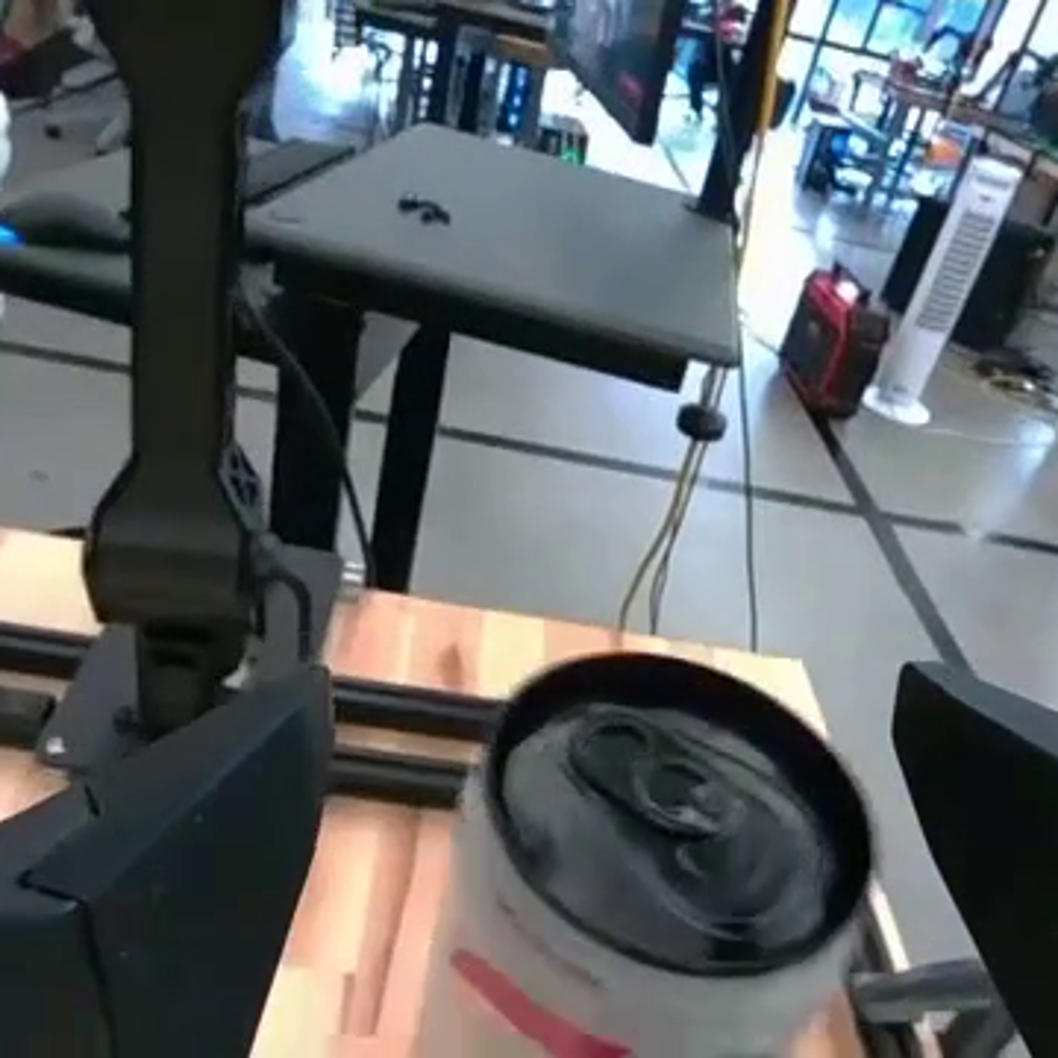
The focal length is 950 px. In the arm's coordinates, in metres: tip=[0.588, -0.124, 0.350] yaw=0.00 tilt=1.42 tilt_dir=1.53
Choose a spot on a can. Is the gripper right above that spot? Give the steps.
Can: at (665, 824)
Going straight down, the gripper lands at: (577, 837)
Error right in the image ≈ 0.011 m
Error up in the image ≈ 0.002 m
Image right, in the arm's axes = (cos(yaw), sin(yaw)) = (cos(0.00), sin(0.00)) = (1.000, 0.000)
Image up, in the arm's axes = (-sin(yaw), cos(yaw)) = (0.000, 1.000)
Move = error right · image right + error up · image up = 0.011 · (1.000, 0.000) + 0.002 · (0.000, 1.000) = (0.011, 0.002) m
Target = tip + move = (0.588, -0.124) + (0.011, 0.002) = (0.599, -0.122) m
Distance to move = √(0.011² + 0.002²) = 0.011 m
Lined up (within 0.02 m)? 0.011 < 0.02, so yes
